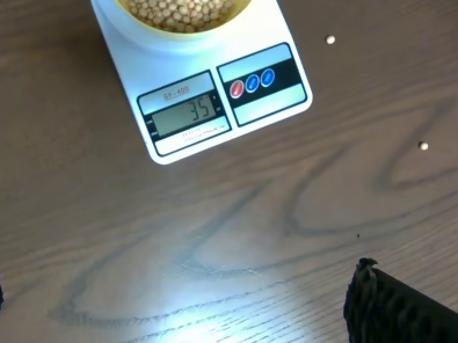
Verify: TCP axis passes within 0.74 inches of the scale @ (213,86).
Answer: No
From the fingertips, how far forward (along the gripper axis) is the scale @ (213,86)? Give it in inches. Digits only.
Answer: 9.6
